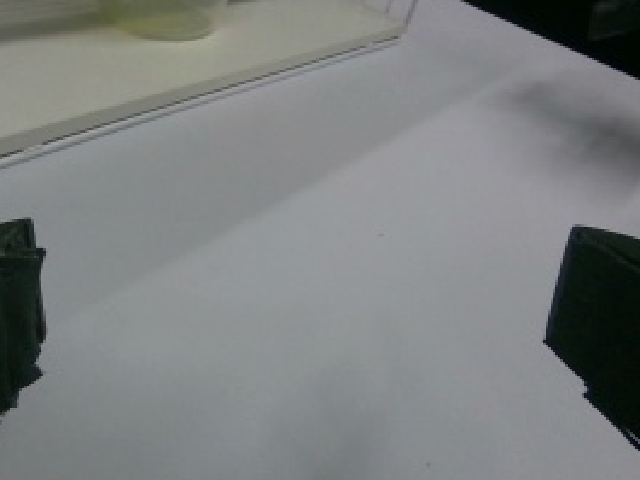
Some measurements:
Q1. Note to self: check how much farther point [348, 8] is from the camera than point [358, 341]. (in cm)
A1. 24.1 cm

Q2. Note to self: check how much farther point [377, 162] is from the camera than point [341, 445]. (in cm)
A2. 13.1 cm

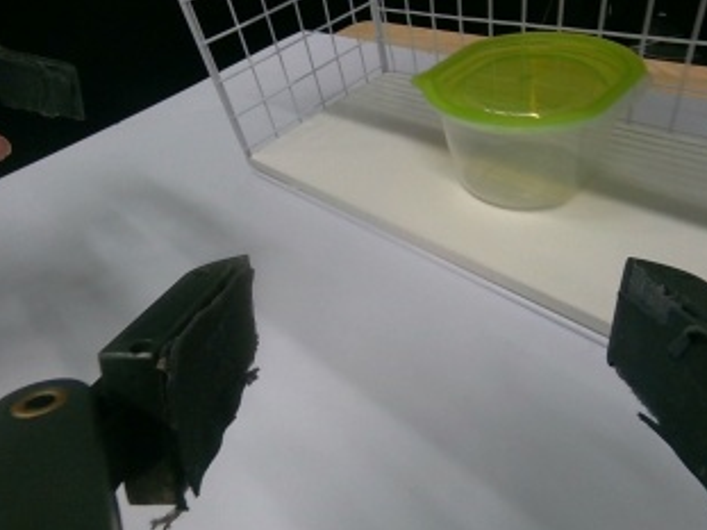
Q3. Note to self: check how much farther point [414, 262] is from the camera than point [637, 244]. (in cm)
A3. 4.3 cm

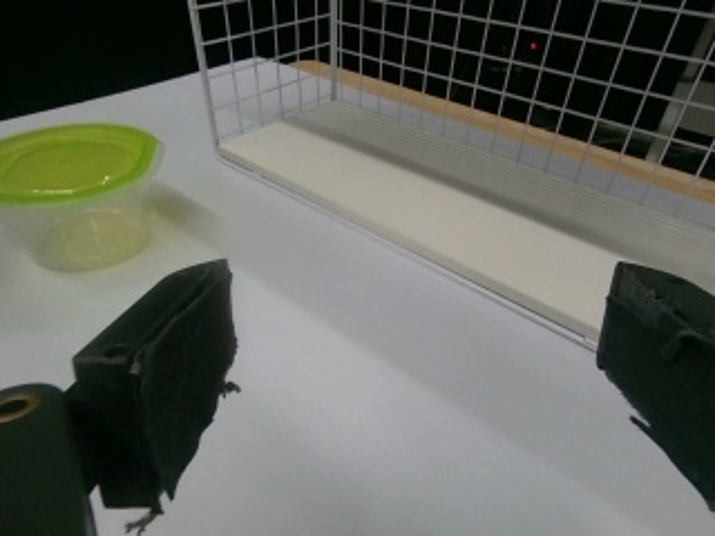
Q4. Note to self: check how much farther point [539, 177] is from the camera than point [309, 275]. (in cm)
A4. 8.3 cm

